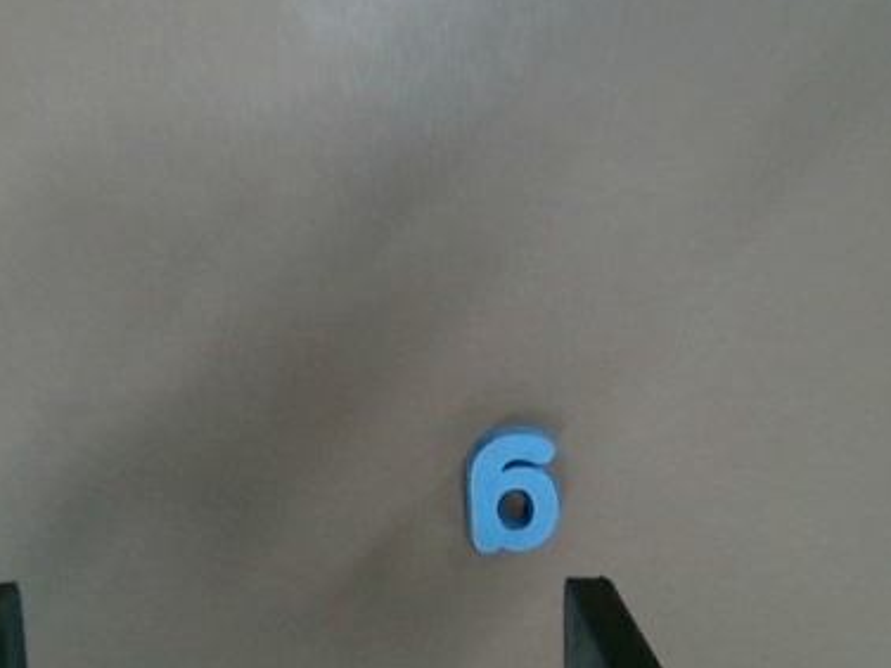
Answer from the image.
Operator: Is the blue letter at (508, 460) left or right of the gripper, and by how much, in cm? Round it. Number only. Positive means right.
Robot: +5
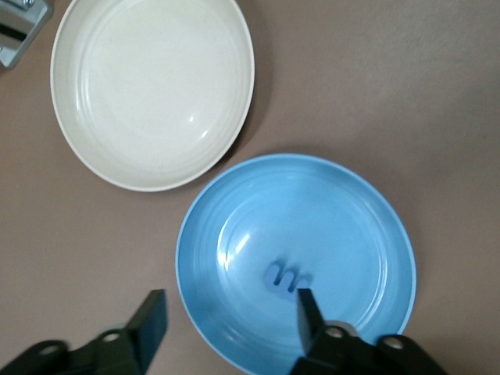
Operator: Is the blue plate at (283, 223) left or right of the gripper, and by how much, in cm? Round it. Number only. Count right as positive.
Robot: +4
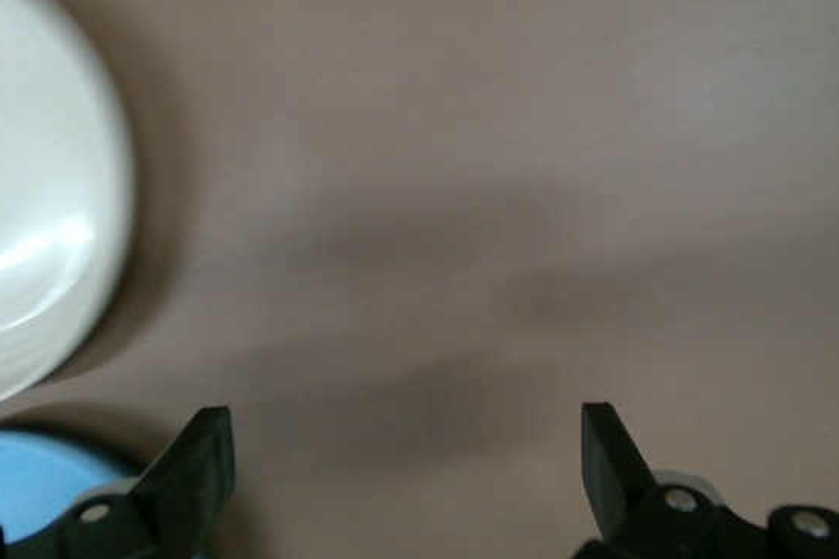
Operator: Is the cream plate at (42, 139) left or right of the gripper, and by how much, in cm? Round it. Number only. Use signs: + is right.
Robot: -17
